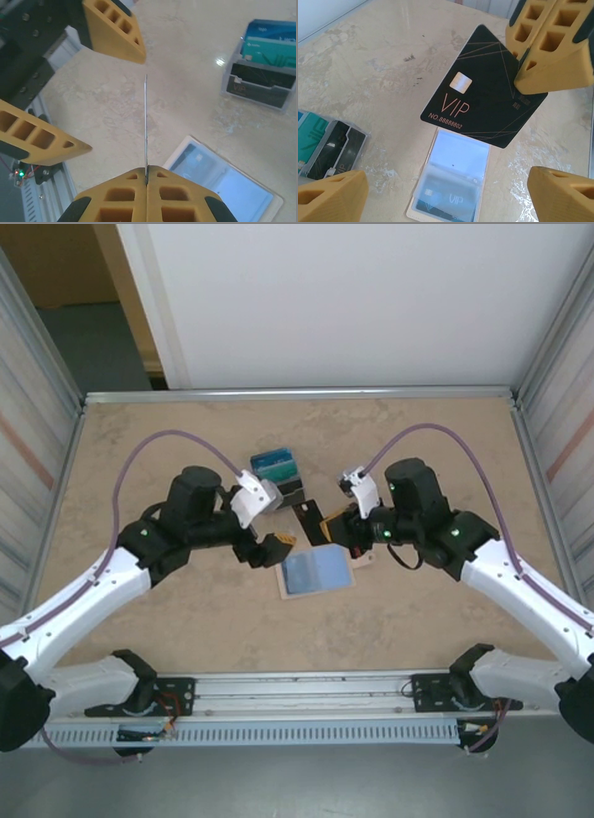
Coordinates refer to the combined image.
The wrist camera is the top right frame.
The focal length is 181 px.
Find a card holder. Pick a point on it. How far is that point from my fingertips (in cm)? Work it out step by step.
Where the fingertips would meet: at (445, 175), depth ≈ 9.4 cm
Card holder: at (458, 159), depth ≈ 31.3 cm
Ahead = object depth - fingertip depth = 31.3 - 9.4 = 21.9 cm
Right of the fingertips ≈ 2.4 cm
Down from the fingertips ≈ 5.3 cm
Total distance = √(ahead² + right² + down²) = √(21.9² + 2.4² + 5.3²) = 22.7 cm
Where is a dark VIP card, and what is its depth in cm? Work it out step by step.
Position in the image: (451, 199)
Opposite edges: (420, 190), (475, 207)
Size in pixels = √((475 - 420)² + (207 - 190)²) = 58 px
Actual size ≈ 8.9 cm
Depth = focal length × actual size / size in pixels = 181 × 8.9 / 58 = 27.8 cm
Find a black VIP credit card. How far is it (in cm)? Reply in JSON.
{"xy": [478, 106], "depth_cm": 10.4}
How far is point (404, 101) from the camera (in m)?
0.382
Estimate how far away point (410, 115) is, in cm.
36.4
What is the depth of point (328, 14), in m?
0.592
